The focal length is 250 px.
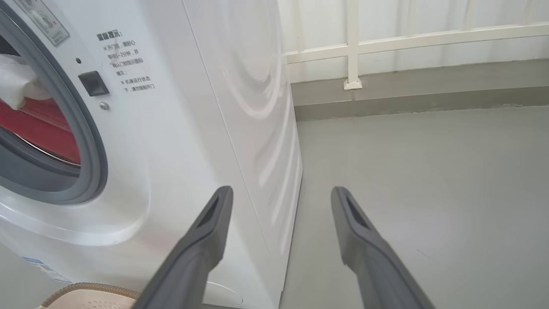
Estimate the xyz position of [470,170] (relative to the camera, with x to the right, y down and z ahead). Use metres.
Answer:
(0.556, 0.045, 0.690)

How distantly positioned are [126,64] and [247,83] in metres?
0.173

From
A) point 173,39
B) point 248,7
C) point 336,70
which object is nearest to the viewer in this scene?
point 173,39

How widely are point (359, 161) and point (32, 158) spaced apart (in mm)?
811

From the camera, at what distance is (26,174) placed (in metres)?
0.394

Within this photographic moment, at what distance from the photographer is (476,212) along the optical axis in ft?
1.884

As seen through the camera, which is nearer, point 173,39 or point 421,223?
point 173,39

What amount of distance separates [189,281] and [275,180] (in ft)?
1.324

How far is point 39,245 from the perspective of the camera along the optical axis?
0.454m

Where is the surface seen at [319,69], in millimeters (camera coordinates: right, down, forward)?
(208, -399, 1197)

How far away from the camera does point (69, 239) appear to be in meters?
0.413

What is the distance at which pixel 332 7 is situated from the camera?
1.033 meters

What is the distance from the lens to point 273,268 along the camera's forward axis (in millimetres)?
427

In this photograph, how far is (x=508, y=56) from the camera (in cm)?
103.7

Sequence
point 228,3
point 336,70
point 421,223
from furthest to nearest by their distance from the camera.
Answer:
point 336,70, point 421,223, point 228,3

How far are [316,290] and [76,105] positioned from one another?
50.5 centimetres

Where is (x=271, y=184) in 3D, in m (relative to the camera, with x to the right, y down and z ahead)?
(-0.006, 0.054, 0.438)

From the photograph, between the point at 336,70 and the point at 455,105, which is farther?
the point at 336,70

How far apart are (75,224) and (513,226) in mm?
882

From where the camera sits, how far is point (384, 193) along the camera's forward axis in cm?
67.9

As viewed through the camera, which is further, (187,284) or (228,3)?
(228,3)

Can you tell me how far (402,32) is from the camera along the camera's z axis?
3.375 ft

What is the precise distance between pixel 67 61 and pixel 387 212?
0.668 metres
